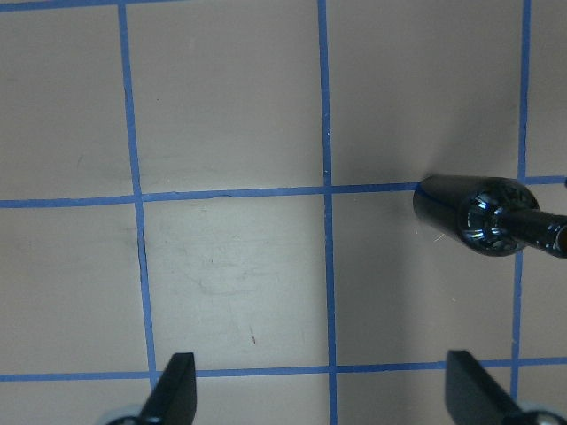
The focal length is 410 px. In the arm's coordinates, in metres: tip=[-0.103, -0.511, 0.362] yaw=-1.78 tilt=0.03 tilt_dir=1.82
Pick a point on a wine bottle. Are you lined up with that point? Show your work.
Wine bottle: pixel (491, 212)
Where the gripper would land: (303, 224)
Gap right in the picture: about 0.157 m
Gap up in the picture: about 0.033 m
Picture right, in the arm's axes = (cos(yaw), sin(yaw)) = (cos(-1.78), sin(-1.78)) = (-0.208, -0.978)
Picture up, in the arm's axes = (-sin(yaw), cos(yaw)) = (0.978, -0.208)
Move = gap right * picture right + gap up * picture up = 0.157 * (-0.208, -0.978) + 0.033 * (0.978, -0.208) = (0.000, -0.160) m
Target = tip + move = (-0.103, -0.511) + (0.000, -0.160) = (-0.103, -0.671) m
Distance to move = sqrt(0.000^2 + (-0.160)^2) = 0.160 m
Lined up (within 0.02 m)? 0.160 >= 0.02, so no
